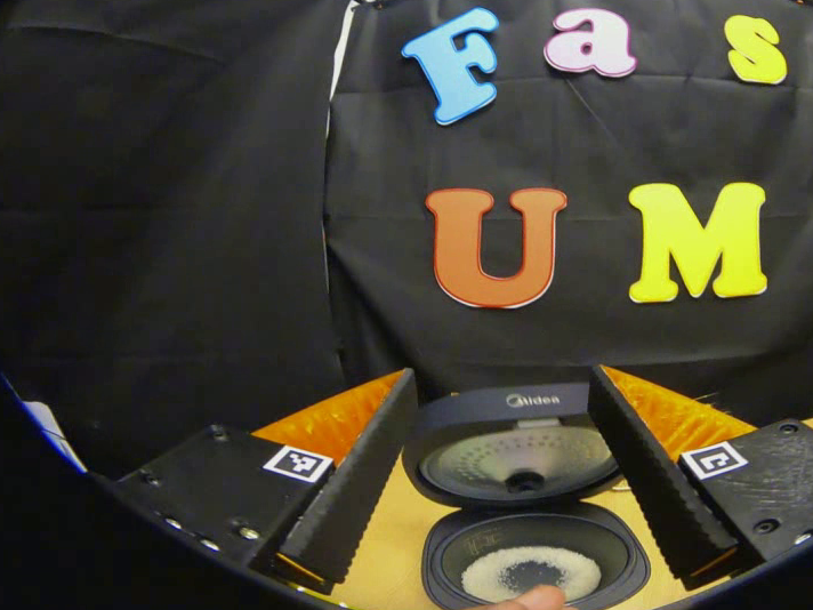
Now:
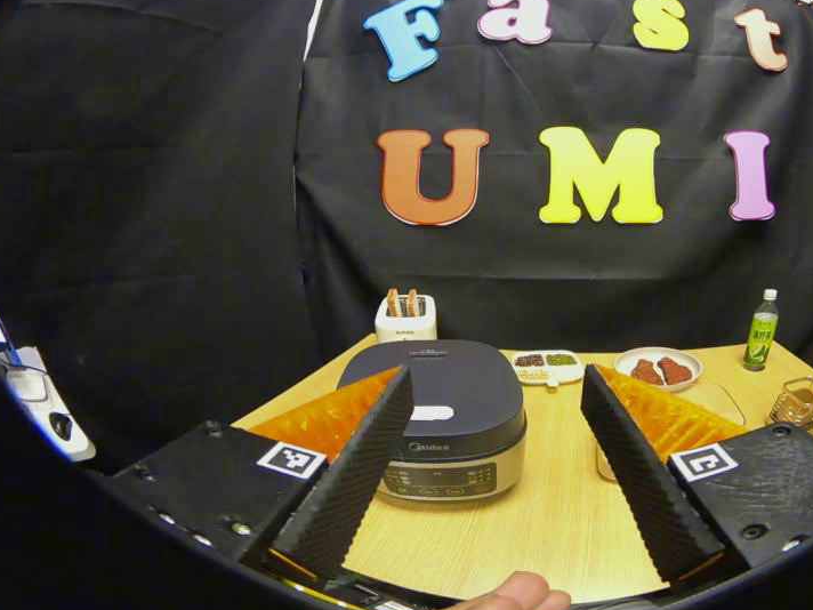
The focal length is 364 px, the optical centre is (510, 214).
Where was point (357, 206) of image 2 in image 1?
[404, 282]
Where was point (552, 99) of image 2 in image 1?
[641, 149]
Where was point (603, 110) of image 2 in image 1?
[701, 160]
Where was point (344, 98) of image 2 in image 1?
[381, 147]
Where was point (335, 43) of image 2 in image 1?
[368, 77]
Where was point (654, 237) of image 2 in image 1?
[756, 308]
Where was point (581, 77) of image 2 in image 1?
[675, 119]
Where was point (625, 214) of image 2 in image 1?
[727, 286]
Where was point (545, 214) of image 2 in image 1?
[636, 292]
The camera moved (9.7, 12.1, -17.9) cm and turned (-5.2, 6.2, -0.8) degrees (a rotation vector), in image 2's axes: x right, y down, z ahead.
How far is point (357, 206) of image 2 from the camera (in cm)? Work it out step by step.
In image 1: (404, 282)
Lens distortion: too large to triangulate
Estimated depth ≈ 94.7 cm
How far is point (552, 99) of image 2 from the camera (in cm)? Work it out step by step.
In image 1: (641, 149)
Lens distortion: too large to triangulate
Estimated depth ≈ 92.0 cm
